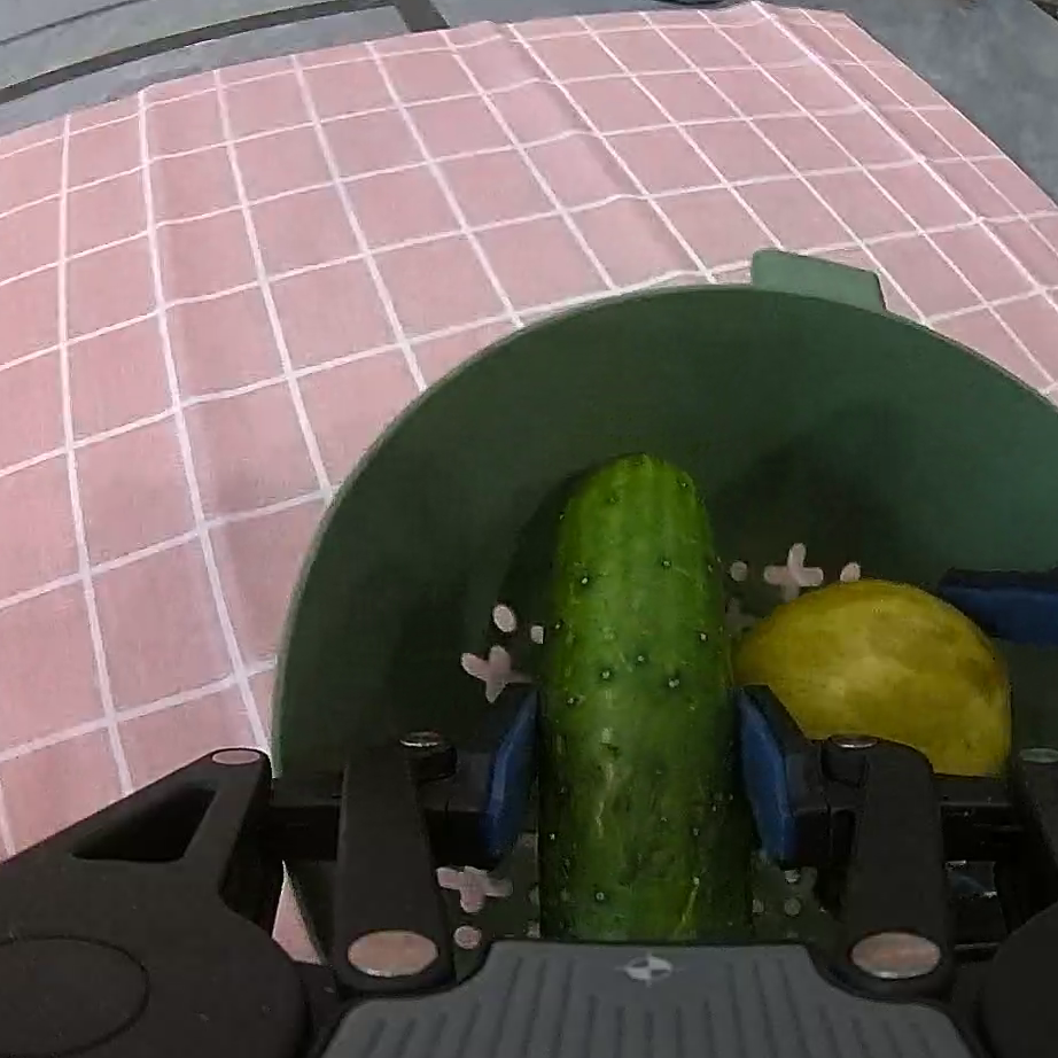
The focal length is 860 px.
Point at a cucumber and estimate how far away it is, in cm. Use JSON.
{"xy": [638, 689], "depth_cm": 13.2}
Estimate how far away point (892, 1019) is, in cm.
5.4
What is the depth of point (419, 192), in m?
0.31
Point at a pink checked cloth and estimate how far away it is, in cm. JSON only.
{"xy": [185, 310], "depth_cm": 25.9}
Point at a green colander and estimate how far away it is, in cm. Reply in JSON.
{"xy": [873, 379], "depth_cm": 20.1}
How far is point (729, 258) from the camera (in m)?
0.32
